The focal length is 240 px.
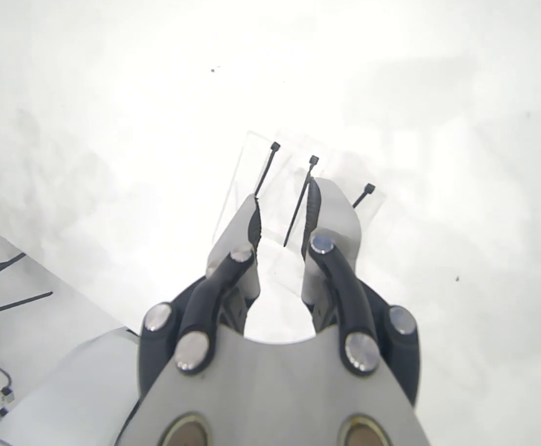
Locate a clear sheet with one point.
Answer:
(284, 159)

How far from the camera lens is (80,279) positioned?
355mm

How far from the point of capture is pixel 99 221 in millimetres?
291

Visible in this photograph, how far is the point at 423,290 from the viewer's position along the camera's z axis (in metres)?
0.171

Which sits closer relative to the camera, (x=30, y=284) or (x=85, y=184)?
(x=85, y=184)

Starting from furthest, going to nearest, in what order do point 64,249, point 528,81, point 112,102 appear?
1. point 64,249
2. point 112,102
3. point 528,81

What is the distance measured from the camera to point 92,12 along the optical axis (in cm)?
18.8

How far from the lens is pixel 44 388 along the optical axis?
0.458m

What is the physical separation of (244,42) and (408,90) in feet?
0.395

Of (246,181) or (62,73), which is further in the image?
(62,73)

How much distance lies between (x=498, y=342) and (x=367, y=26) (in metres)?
0.244

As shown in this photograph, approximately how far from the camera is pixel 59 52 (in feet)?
0.718

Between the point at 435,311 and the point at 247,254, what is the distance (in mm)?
180

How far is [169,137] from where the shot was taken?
0.680 ft

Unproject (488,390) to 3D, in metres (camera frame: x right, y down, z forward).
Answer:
(0.179, 0.136, 0.181)

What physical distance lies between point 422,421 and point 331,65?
320 mm

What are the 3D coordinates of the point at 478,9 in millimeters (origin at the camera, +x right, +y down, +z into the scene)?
(113, -116, 99)

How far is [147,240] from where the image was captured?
270 mm
